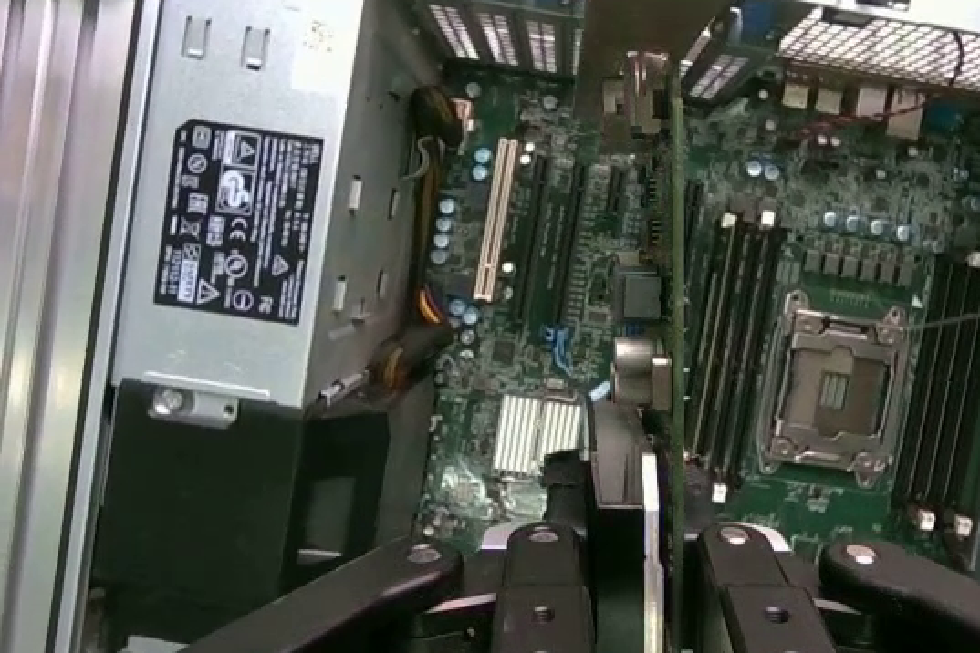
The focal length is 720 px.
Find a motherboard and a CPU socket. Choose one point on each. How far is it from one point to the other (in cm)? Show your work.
Motherboard: at (853, 265), depth ≈ 38.9 cm
CPU socket: at (836, 369), depth ≈ 39.2 cm
Offset across the image ≈ 5.7 cm
Depth offset = 39.2 - 38.9 = 0.3 cm
Total distance = sqrt(offset across the image^2 + depth offset^2) = sqrt(5.7^2 + 0.3^2) = 5.7 cm
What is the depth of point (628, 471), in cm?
12.5
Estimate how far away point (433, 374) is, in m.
0.37
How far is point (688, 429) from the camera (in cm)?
39.1
